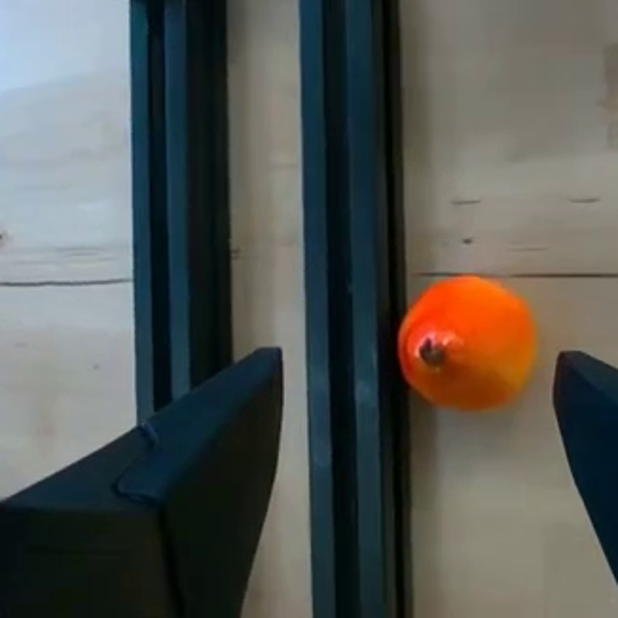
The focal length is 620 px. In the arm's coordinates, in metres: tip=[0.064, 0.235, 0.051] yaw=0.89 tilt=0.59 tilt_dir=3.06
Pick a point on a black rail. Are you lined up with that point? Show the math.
Black rail: at (344, 220)
Where the gripper would land: (448, 384)
Error right in the image ≈ -0.029 m
Error up in the image ≈ 0.040 m
Image right, in the arm's axes = (cos(yaw), sin(yaw)) = (cos(0.89), sin(0.89)) = (0.629, 0.777)
Image up, in the arm's axes = (-sin(yaw), cos(yaw)) = (-0.777, 0.629)
Move = error right × image right + error up × image up = -0.029 × (0.629, 0.777) + 0.040 × (-0.777, 0.629) = (-0.049, 0.003) m
Goal = tip + move = (0.064, 0.235) + (-0.049, 0.003) = (0.015, 0.238) m
Distance to move = √((-0.049)² + 0.003²) = 0.049 m
Lined up (within 0.02 m)? 0.049 ≥ 0.02, so no
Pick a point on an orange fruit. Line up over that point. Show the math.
Orange fruit: at (467, 342)
Where the gripper would land: (448, 384)
Error right in the image ≈ 0.004 m
Error up in the image ≈ 0.010 m
Image right, in the arm's axes = (cos(yaw), sin(yaw)) = (cos(0.89), sin(0.89)) = (0.629, 0.777)
Image up, in the arm's axes = (-sin(yaw), cos(yaw)) = (-0.777, 0.629)
Move = error right × image right + error up × image up = 0.004 × (0.629, 0.777) + 0.010 × (-0.777, 0.629) = (-0.005, 0.009) m
Goal = tip + move = (0.064, 0.235) + (-0.005, 0.009) = (0.059, 0.244) m
Distance to move = √((-0.005)² + 0.009²) = 0.010 m
Already lined up (within 0.02 m)? 0.010 < 0.02, so yes
